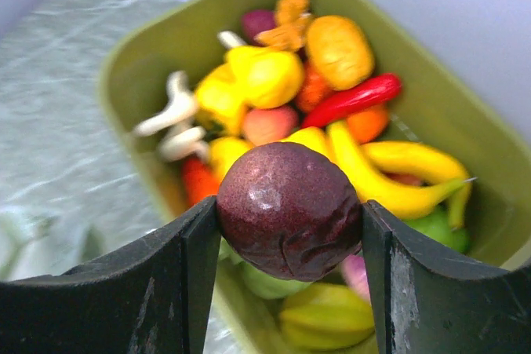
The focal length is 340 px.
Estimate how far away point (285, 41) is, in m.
0.371
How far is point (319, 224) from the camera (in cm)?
12.9
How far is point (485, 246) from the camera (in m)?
0.309
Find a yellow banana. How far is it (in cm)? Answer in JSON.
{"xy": [409, 201], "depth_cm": 33.5}
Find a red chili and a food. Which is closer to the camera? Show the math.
Red chili: at (380, 89), depth ≈ 35.9 cm
Food: at (289, 217), depth ≈ 12.5 cm
Comparison: 12.5 < 35.9
Closer: food
